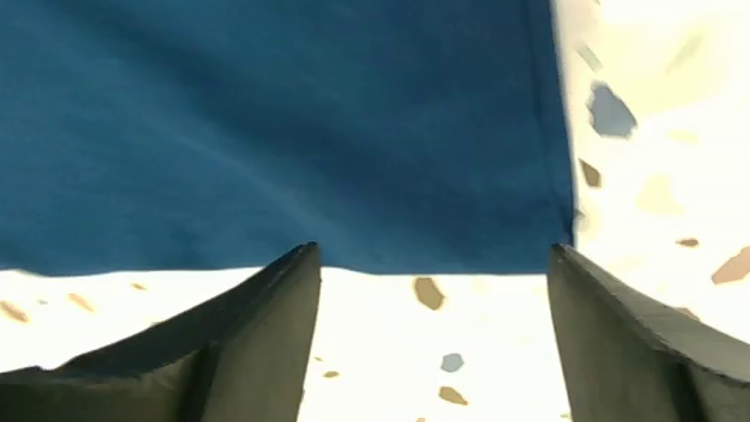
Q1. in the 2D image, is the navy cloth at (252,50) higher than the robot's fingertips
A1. Yep.

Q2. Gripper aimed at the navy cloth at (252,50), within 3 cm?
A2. Nope

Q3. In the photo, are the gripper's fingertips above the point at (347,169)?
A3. Nope.

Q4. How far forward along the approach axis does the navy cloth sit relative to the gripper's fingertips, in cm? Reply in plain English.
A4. The navy cloth: 5.9 cm.

